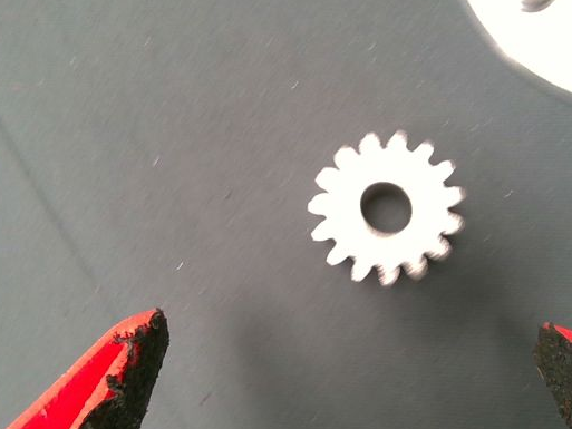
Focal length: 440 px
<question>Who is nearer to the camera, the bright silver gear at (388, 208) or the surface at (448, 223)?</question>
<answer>The surface at (448, 223)</answer>
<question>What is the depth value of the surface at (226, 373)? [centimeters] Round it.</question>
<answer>~15 centimeters</answer>
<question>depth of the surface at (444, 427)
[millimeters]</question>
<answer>~130 millimeters</answer>
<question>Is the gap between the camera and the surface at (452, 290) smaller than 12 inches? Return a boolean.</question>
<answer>True</answer>
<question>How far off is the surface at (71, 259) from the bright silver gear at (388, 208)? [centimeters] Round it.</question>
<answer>~11 centimeters</answer>
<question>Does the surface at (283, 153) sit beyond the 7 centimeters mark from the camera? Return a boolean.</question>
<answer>True</answer>
